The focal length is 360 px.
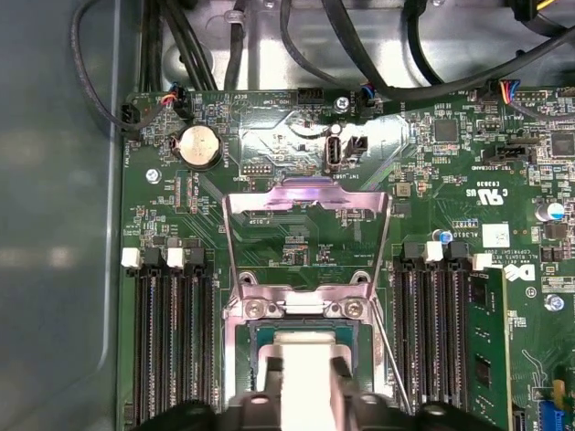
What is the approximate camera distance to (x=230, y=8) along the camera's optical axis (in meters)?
0.21

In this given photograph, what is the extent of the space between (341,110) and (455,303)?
10.8cm

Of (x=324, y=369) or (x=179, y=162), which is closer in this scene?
(x=324, y=369)

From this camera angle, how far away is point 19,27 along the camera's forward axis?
0.12m

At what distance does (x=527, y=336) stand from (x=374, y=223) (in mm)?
91

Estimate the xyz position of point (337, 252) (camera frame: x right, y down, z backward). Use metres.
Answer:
(0.024, 0.018, -0.176)

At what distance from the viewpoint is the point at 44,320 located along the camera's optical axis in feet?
0.42

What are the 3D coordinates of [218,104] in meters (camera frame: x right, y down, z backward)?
(-0.035, -0.056, -0.183)

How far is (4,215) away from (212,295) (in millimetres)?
91

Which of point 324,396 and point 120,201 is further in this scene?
point 120,201

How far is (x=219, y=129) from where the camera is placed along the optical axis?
0.598 ft

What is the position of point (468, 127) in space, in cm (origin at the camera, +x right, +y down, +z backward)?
(9.1, -4.4, -18.0)

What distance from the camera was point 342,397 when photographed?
4.70 inches

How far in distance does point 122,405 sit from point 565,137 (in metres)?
0.25

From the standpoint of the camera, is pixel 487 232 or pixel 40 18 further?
pixel 487 232

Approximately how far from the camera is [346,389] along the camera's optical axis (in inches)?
4.84

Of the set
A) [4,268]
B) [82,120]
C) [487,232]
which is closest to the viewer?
[4,268]

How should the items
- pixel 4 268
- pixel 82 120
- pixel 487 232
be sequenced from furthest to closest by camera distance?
pixel 487 232, pixel 82 120, pixel 4 268

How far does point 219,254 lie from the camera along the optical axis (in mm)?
177

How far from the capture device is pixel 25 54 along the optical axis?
119mm

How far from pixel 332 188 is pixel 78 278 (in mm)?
119

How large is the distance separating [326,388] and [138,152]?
144 millimetres

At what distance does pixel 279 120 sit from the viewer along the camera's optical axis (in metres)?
0.18
